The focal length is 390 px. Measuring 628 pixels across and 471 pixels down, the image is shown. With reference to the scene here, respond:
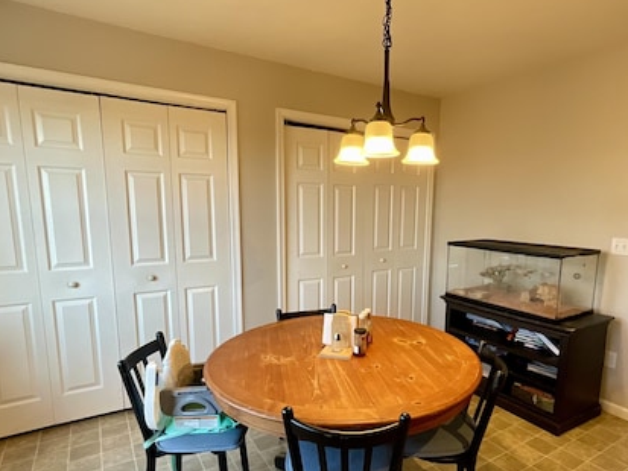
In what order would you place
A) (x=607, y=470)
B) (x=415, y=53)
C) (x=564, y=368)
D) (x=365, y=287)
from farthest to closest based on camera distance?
(x=365, y=287)
(x=415, y=53)
(x=564, y=368)
(x=607, y=470)

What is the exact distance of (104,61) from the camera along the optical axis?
2636mm

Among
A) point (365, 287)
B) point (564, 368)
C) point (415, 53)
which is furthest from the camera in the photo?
point (365, 287)

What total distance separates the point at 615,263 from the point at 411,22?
82.4 inches

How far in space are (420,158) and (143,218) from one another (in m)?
1.91

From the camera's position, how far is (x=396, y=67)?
3160mm

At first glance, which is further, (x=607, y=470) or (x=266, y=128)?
(x=266, y=128)

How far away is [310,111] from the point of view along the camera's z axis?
3.28 metres

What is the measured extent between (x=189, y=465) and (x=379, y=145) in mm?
2023

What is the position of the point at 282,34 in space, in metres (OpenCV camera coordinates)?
(-0.18, -1.26, 2.66)

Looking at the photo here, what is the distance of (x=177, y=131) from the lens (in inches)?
113

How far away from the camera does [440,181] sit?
3957mm

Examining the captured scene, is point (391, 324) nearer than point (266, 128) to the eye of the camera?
Yes

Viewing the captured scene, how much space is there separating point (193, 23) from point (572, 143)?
8.90ft

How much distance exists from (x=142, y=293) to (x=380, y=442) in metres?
2.17

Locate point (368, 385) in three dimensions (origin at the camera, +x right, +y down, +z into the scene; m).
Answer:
(0.22, 0.60, 1.50)

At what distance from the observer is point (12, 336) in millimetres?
2487

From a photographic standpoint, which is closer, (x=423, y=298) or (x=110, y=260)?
(x=110, y=260)

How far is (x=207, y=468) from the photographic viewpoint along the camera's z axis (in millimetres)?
2147

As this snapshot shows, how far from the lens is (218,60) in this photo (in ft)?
9.67

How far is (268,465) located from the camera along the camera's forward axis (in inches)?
84.4

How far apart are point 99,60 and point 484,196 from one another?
307cm

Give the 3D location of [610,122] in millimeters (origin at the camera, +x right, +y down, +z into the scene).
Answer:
(2045, -768, 2593)
